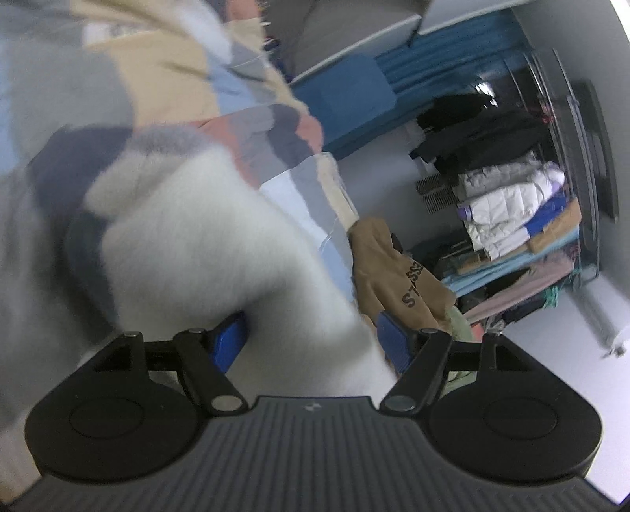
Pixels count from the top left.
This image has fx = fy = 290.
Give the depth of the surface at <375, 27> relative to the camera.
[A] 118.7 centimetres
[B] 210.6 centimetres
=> A
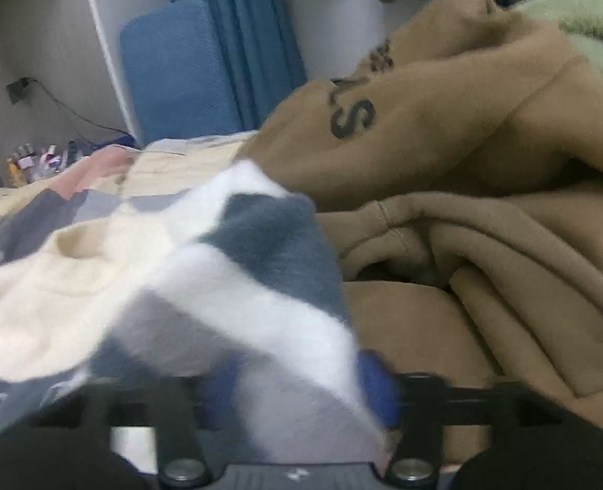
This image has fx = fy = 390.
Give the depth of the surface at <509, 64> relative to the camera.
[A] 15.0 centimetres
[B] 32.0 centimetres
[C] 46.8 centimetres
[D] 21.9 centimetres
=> D
